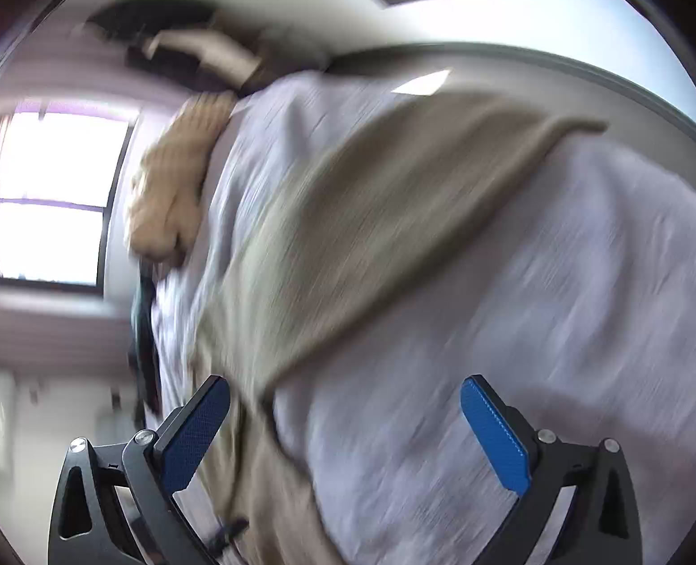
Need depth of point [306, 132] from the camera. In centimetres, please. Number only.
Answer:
21.4
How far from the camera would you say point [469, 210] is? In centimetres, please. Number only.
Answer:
11.6
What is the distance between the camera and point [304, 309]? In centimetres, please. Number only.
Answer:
16.1
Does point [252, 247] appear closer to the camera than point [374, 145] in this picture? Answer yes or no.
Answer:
No.
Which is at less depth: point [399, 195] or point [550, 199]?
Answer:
point [550, 199]
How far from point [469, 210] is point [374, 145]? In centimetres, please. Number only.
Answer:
7.5
